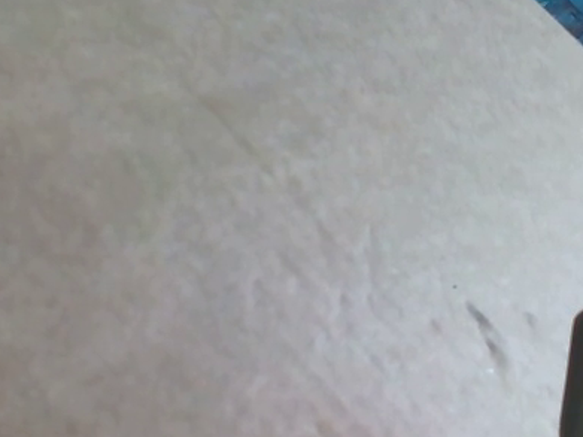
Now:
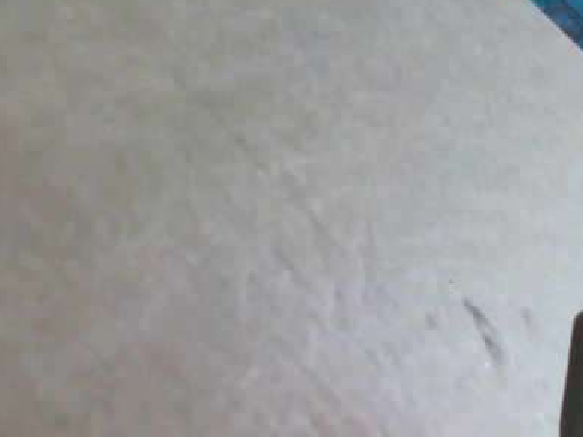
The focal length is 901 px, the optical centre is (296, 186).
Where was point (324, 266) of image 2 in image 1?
[330, 270]
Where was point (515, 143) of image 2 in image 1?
[519, 146]
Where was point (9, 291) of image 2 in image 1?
[18, 298]
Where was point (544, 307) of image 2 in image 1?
[549, 311]
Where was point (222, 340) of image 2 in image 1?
[229, 346]
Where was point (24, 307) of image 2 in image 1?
[33, 315]
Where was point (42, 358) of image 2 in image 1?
[51, 365]
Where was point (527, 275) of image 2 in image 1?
[531, 278]
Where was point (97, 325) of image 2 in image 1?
[105, 332]
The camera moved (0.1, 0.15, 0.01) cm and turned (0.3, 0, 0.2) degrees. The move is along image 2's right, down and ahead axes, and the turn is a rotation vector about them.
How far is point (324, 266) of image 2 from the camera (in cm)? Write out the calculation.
In image 1: (330, 270)
Lens distortion: small
Corrected for the turn = (330, 270) rotated by (-0.3, 0, -0.2) degrees = (330, 275)
Shift in y = 275 - 266 = 9 px, too small to triangulate
Depth: about 13.9 cm
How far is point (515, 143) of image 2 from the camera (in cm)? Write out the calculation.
In image 1: (519, 146)
Lens distortion: small
Corrected for the turn = (519, 146) rotated by (-0.3, 0, -0.2) degrees = (519, 150)
Shift in y = 150 - 143 = 7 px, too small to triangulate
Depth: about 20.5 cm
